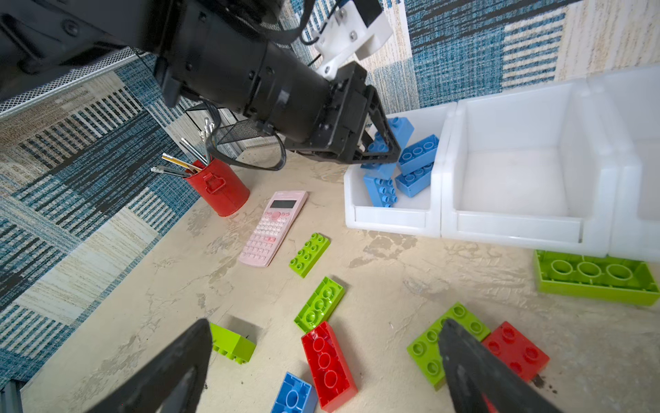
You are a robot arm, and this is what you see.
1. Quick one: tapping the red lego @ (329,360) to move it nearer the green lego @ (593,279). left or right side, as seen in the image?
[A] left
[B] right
[A] left
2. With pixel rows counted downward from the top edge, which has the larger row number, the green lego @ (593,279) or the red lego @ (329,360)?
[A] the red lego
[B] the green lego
[A] the red lego
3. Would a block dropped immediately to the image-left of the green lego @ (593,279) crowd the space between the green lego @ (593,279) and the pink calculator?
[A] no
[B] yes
[B] yes
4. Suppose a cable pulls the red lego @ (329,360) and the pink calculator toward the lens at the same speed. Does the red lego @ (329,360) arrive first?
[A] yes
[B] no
[A] yes
